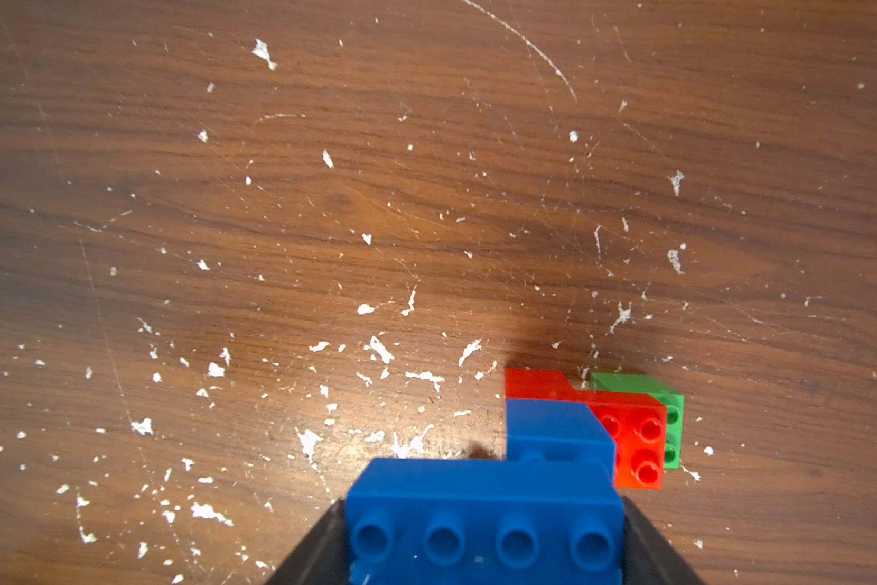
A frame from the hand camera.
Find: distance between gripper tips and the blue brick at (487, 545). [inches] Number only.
0.7
